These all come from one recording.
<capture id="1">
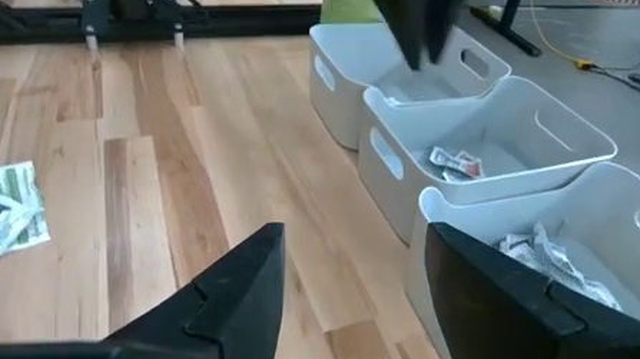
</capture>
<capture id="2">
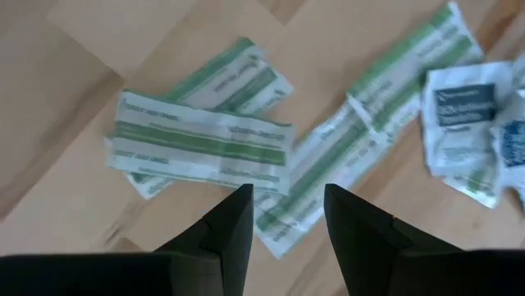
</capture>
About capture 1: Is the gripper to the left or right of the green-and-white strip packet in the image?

Right

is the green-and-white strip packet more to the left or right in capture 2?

Left

